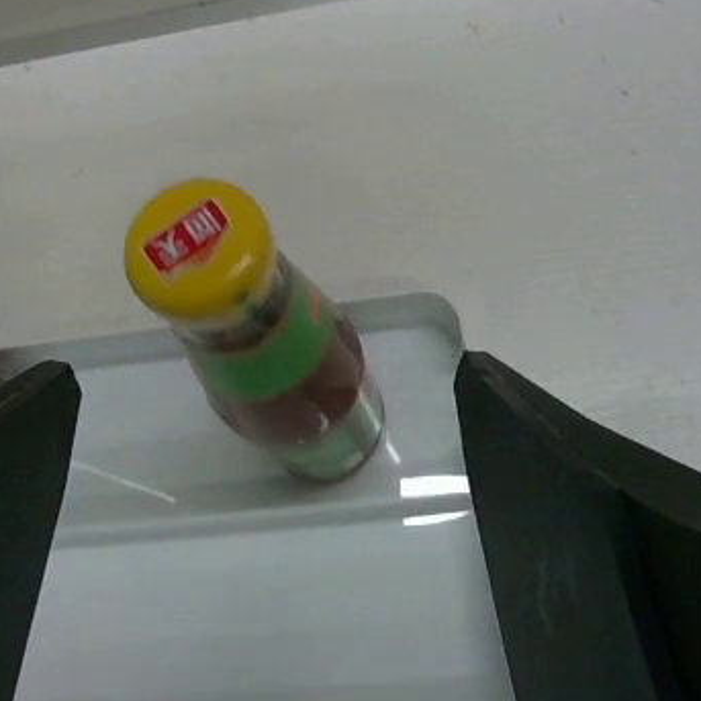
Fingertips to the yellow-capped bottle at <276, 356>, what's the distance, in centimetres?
5.6 centimetres
